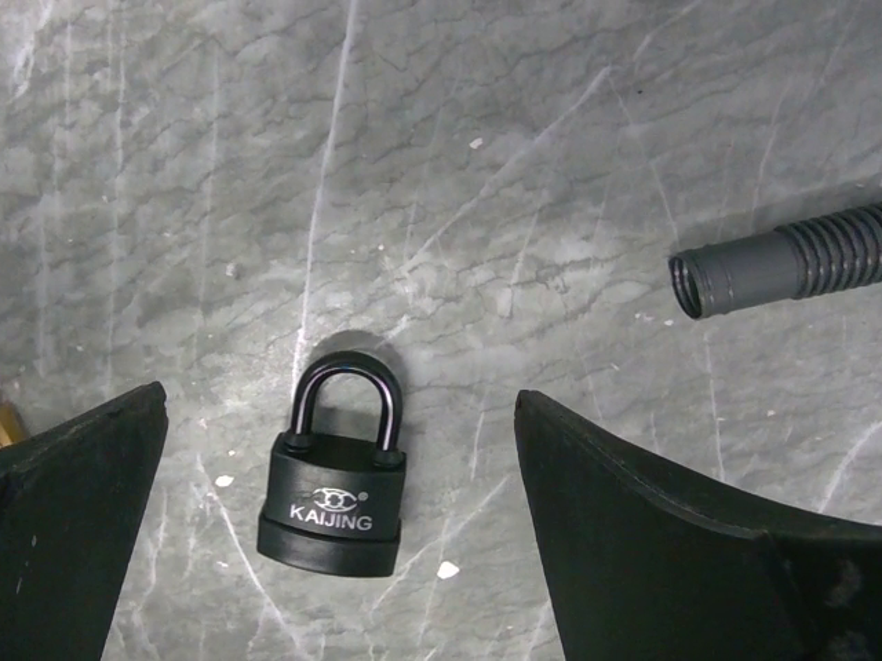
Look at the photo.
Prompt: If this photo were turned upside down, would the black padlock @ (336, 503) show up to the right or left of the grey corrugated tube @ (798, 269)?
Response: right

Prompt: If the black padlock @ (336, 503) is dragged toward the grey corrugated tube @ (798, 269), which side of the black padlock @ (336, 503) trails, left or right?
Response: left

